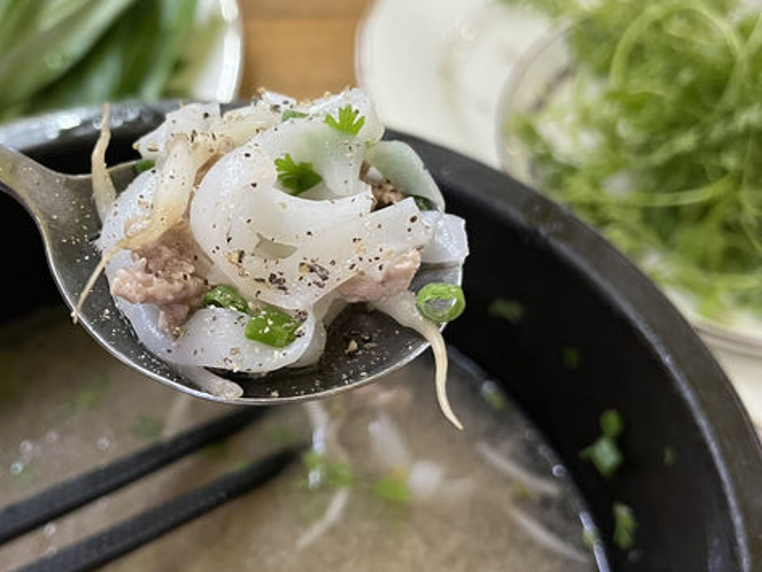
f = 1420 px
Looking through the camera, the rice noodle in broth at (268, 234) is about 0.229 meters away.
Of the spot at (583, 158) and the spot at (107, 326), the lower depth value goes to the spot at (107, 326).
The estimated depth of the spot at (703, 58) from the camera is 0.335 meters.
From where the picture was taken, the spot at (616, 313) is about 0.247 meters away.
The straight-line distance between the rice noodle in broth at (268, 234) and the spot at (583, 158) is 0.138 meters.
